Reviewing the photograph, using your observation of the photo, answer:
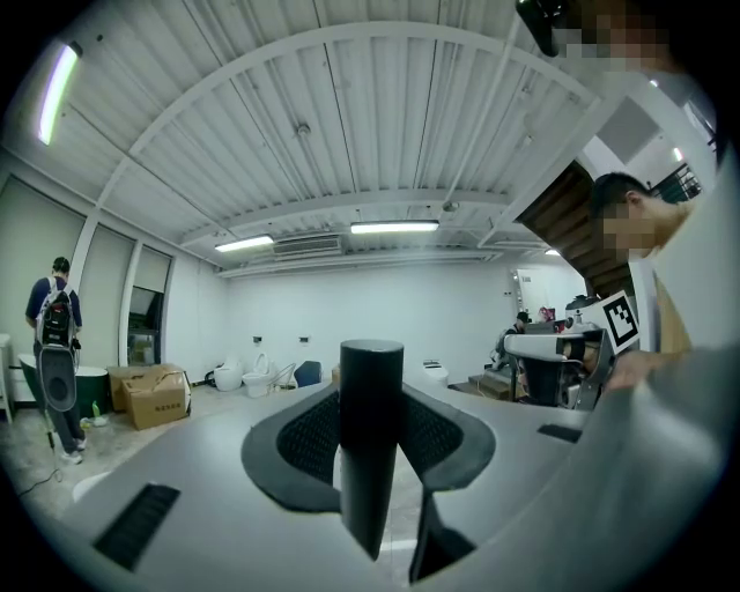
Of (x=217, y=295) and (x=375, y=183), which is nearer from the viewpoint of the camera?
(x=375, y=183)

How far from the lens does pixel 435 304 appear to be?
10.649 ft

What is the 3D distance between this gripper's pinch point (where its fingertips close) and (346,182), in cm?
220.8

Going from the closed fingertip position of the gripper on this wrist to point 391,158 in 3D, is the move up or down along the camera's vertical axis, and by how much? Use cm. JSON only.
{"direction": "up", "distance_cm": 147.6}

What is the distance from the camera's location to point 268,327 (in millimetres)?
3414

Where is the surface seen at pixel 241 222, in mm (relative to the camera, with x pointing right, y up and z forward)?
(-1775, 1074, 2062)

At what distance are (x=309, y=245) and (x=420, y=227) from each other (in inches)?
70.98

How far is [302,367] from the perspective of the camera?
2.213m

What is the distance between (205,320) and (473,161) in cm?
520.2

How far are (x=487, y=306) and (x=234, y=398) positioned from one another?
508.6cm

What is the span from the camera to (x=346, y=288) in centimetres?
344.6

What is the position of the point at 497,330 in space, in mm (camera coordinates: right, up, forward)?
(2726, -676, 3030)

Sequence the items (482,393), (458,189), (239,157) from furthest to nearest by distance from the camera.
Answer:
1. (482,393)
2. (458,189)
3. (239,157)

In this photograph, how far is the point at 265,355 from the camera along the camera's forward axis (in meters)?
3.020

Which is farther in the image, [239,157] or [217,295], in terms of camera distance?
[217,295]

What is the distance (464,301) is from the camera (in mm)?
3211

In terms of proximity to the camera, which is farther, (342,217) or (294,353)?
(294,353)

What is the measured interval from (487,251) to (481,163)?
190.8 centimetres

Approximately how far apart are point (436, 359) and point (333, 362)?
1962 millimetres

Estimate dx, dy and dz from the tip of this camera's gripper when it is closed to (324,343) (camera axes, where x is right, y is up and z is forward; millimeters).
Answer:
(-803, -858, 3158)

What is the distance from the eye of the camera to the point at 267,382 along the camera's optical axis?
285.0 cm

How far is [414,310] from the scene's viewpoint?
3258 millimetres

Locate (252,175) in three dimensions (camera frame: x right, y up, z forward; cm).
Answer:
(-125.3, 136.6, 149.4)

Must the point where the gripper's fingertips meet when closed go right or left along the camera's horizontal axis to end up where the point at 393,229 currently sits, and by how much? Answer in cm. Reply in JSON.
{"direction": "right", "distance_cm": 36.9}

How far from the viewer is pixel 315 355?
3.236 m

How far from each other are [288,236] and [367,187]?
1.492 m

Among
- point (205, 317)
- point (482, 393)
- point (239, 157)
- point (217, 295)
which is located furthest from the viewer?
point (217, 295)
